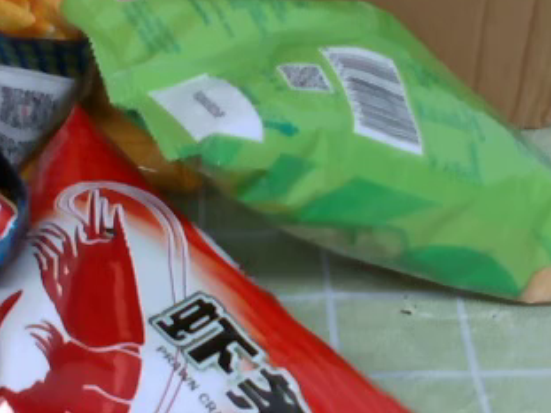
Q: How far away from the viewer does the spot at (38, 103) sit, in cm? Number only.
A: 41.8
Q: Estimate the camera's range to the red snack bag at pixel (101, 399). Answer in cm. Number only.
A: 27.3
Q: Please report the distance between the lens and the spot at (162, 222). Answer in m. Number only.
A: 0.336
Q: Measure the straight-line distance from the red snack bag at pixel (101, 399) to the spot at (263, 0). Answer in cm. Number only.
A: 17.1
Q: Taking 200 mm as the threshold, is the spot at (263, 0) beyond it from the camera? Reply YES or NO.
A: YES
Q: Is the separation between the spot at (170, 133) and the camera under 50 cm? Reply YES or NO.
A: YES
